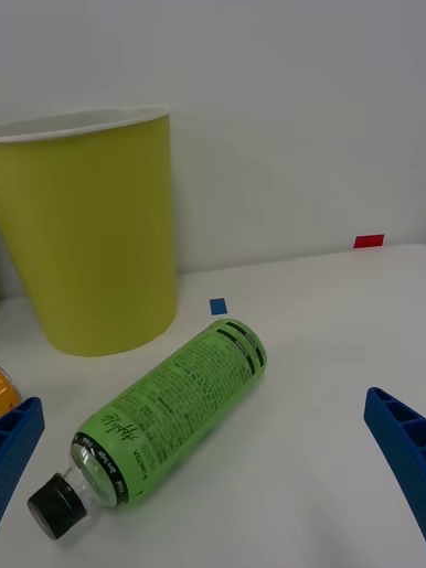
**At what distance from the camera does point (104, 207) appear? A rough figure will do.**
38 centimeters

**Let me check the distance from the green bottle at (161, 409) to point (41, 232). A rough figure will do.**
20 centimeters

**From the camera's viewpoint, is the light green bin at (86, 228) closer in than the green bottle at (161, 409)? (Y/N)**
N

